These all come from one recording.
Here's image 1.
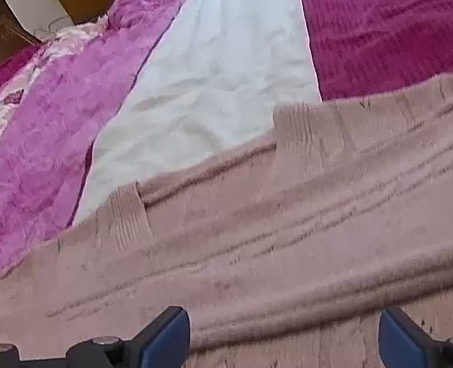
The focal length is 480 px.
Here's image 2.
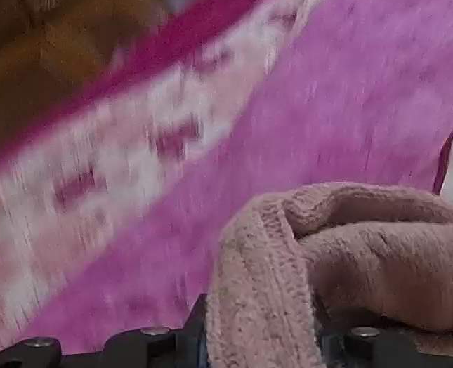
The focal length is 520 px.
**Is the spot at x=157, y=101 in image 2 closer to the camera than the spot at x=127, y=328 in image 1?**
no

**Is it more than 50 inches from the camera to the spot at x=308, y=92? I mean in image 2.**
no

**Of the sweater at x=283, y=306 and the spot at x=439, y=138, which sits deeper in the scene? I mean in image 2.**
spot at x=439, y=138

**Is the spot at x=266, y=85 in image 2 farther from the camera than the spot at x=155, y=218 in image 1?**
yes

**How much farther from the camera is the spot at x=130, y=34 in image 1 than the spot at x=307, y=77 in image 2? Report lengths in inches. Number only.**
16.3

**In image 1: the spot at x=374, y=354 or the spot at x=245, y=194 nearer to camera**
spot at x=374, y=354

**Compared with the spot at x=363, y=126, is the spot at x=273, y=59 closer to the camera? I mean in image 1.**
no

